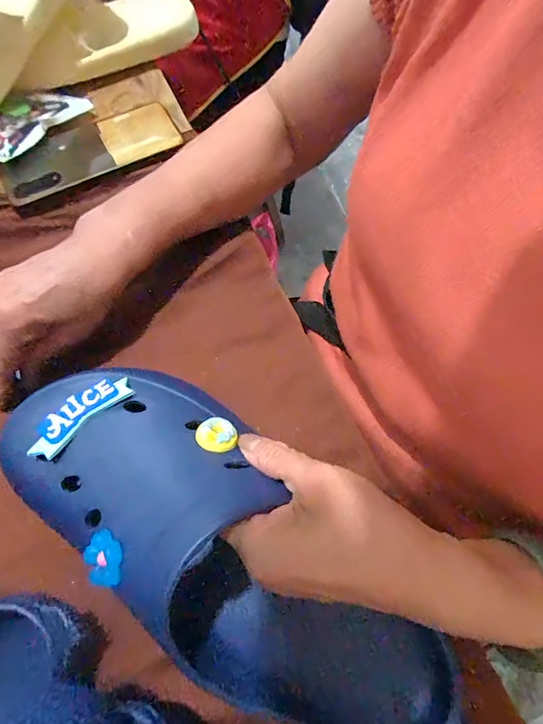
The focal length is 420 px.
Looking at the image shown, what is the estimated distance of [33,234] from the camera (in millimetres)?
369

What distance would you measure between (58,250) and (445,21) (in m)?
0.262

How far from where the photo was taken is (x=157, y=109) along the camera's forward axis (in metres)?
0.413

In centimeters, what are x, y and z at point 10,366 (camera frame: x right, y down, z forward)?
(-17.5, 0.4, 28.4)

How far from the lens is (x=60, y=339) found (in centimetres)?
29.4

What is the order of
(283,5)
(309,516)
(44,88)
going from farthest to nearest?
(283,5) → (44,88) → (309,516)

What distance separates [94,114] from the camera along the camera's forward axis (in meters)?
0.414

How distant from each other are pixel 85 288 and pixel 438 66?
9.28 inches

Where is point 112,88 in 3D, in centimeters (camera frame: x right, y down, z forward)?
(-16.4, -28.2, 43.5)

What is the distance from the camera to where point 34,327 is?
0.272 m

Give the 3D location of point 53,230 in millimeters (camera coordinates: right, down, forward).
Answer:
(-192, -115, 373)

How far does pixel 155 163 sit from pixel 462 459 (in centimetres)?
35.4

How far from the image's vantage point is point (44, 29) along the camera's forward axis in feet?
1.246

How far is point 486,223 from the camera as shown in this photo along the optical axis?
18.8cm

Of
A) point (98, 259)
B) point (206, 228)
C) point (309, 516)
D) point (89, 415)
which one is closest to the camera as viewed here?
point (309, 516)

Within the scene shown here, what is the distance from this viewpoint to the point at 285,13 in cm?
64.1

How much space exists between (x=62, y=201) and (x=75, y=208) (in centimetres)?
1.2

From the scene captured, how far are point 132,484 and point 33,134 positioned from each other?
352 mm

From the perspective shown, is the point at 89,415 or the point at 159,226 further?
the point at 159,226

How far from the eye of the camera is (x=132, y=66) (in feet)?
1.444

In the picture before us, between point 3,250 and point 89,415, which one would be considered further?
point 3,250

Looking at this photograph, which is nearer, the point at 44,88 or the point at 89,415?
the point at 89,415

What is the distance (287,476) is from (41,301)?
7.44 inches
